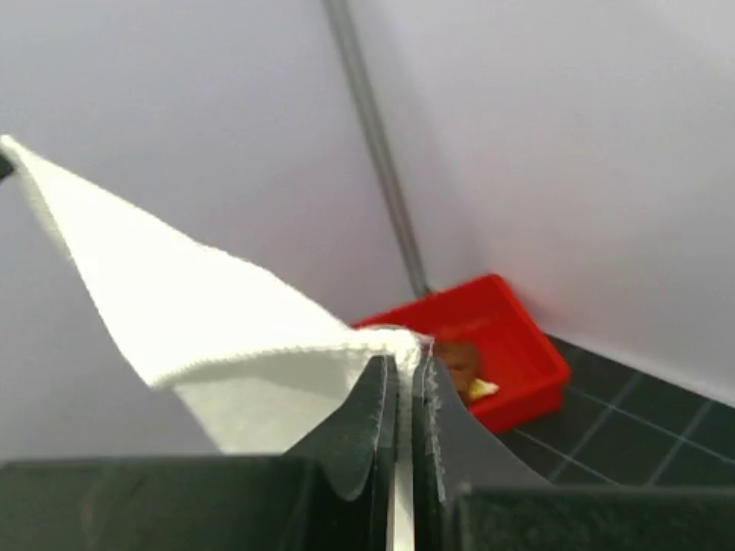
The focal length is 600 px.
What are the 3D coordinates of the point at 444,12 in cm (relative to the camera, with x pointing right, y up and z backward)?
(10.6, 35.9, -81.9)

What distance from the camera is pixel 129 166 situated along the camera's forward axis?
813mm

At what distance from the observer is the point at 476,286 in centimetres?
102.7

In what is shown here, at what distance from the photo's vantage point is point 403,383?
13.0 cm

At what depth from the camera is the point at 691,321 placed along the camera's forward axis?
762 mm

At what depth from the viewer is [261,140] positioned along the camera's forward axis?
0.916 m

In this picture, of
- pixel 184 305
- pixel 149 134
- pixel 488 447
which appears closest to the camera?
pixel 488 447

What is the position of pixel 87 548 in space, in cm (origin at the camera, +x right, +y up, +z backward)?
(-1.5, -1.4, -3.2)

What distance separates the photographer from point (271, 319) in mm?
185

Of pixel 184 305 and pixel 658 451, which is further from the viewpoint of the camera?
pixel 658 451

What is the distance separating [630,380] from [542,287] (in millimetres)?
200

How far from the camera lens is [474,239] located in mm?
1027

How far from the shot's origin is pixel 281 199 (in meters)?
0.962

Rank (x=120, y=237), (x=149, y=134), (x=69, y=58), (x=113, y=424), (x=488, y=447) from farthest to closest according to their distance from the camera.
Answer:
(x=113, y=424)
(x=149, y=134)
(x=69, y=58)
(x=120, y=237)
(x=488, y=447)

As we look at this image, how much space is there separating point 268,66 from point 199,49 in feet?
0.336

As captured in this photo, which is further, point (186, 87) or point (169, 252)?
point (186, 87)

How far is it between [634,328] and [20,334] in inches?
32.89

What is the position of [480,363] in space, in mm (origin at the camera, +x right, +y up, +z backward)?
(191, -148, -984)

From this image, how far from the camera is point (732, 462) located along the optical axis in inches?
28.05

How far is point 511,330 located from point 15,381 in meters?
0.748

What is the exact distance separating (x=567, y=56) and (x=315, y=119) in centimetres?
41.0

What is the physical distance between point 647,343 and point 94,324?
783mm

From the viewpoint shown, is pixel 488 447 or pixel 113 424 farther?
pixel 113 424
